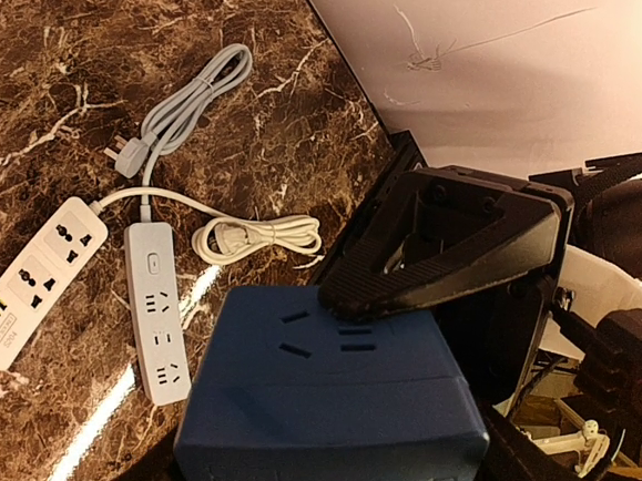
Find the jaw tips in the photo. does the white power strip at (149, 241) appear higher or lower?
higher

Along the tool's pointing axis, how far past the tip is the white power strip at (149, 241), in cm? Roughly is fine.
22

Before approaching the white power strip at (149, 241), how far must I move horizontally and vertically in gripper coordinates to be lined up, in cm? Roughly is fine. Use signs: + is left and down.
18, 6

